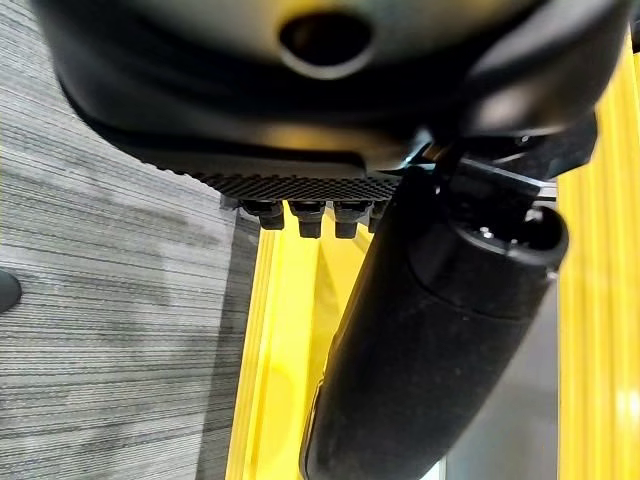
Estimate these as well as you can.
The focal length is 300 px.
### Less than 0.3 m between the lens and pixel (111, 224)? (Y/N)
N

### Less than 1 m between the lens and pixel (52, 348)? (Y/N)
Y

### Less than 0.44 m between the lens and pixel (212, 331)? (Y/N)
N

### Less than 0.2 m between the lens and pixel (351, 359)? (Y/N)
Y

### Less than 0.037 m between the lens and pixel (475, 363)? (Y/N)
N

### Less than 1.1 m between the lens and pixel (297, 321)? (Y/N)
Y

